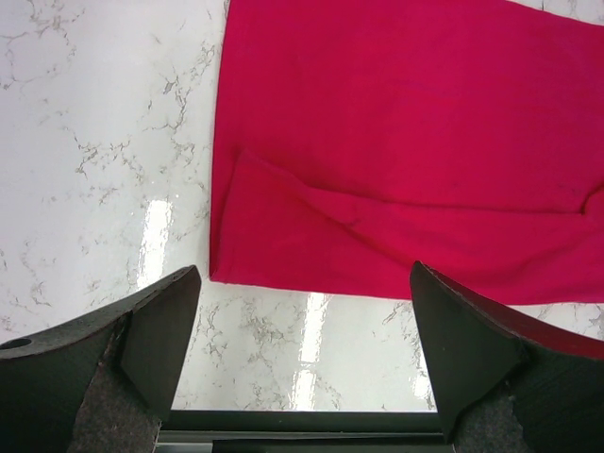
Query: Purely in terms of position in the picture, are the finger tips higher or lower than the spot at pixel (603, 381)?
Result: Higher
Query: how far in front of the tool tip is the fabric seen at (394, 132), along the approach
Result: 8.7 inches
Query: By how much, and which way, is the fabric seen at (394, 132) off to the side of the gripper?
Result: Right: 3.5 inches
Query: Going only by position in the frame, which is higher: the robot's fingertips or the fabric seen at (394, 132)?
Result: The fabric seen at (394, 132)
